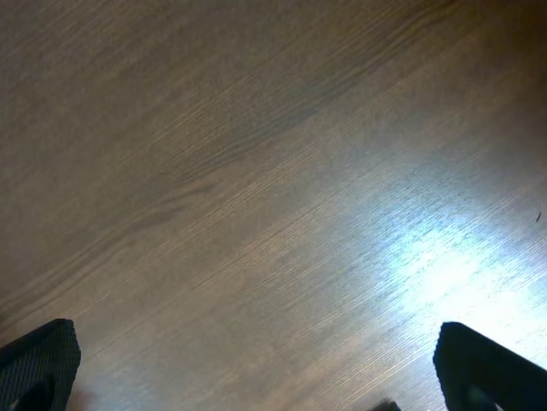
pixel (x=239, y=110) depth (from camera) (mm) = 350
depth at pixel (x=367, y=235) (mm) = 387
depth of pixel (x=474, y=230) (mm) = 398
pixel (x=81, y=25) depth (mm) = 322
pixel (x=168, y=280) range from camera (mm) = 373
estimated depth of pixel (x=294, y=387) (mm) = 410
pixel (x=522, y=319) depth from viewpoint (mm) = 424
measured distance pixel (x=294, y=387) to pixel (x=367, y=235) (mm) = 187
